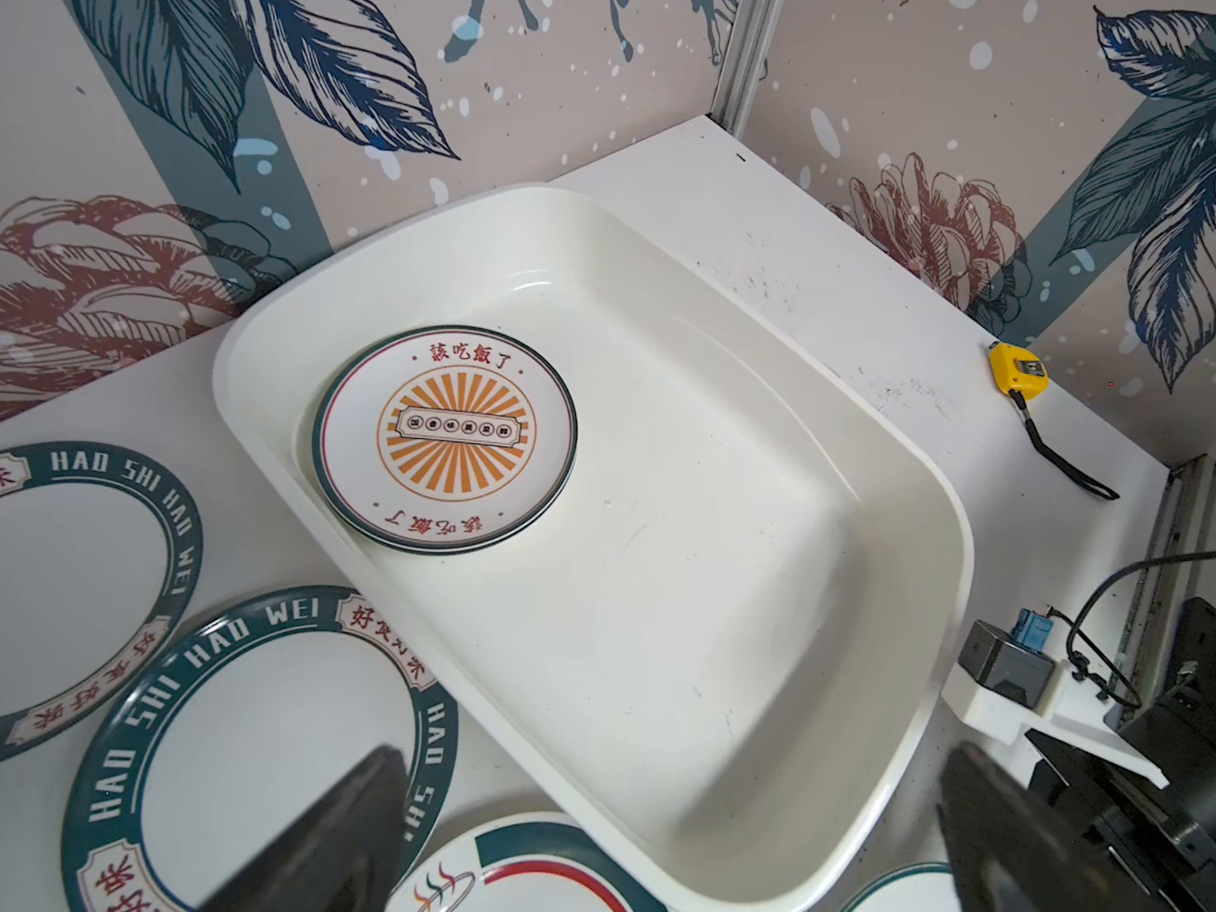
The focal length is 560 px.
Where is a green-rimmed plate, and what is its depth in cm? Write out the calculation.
Position in the image: (45, 542)
Opposite edges: (42, 443), (42, 740)
Size in the image = 740 - 443 = 297 px
True size ≈ 17.3 cm
Distance = focal length · true size / size in the image = 560 · 17.3 / 297 = 32.6 cm
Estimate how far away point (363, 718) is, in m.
0.330
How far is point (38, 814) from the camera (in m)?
0.283
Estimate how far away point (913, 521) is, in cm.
43.2
